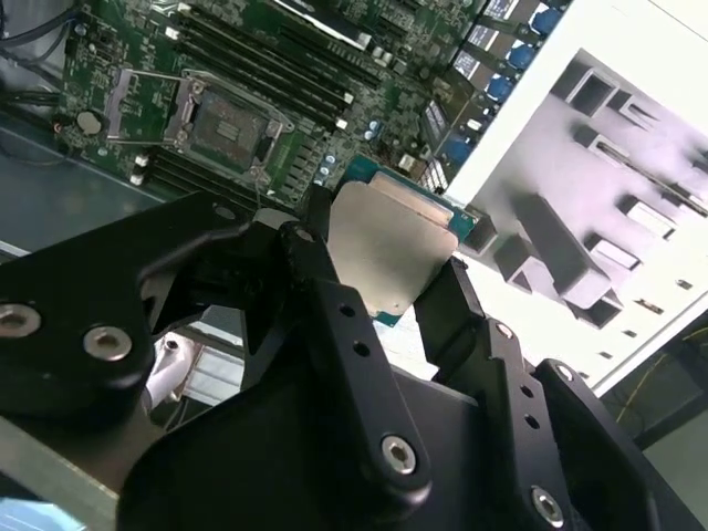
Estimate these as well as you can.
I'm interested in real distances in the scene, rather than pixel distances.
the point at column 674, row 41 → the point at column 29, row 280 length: 457 millimetres
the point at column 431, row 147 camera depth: 296 millimetres
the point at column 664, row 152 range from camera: 396 millimetres
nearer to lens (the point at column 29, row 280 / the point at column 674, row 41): the point at column 29, row 280
